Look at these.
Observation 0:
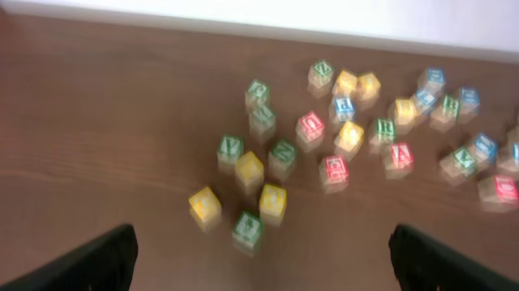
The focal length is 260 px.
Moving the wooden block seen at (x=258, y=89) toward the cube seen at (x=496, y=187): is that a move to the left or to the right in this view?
right

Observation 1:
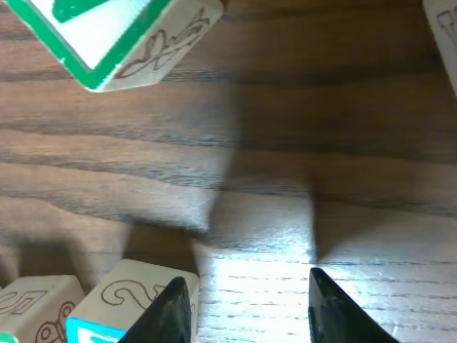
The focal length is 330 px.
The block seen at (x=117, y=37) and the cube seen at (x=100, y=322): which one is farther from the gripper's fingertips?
block

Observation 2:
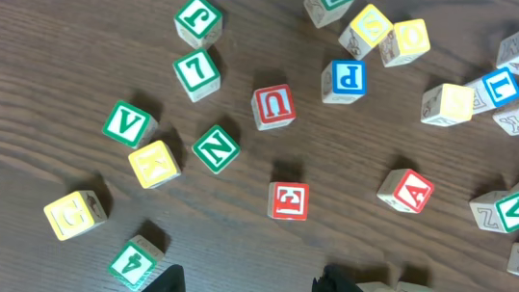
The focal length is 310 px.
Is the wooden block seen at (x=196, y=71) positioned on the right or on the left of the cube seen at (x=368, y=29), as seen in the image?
left

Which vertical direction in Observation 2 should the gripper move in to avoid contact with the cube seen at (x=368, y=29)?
down

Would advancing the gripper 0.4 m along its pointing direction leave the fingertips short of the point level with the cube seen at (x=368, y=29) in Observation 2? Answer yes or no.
No.

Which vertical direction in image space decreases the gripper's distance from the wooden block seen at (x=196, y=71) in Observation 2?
up

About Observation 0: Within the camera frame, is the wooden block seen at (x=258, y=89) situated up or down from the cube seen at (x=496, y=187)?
up

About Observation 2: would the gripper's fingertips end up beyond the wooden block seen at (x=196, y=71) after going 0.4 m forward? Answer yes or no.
Yes.

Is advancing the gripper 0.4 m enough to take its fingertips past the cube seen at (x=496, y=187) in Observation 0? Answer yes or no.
Yes.

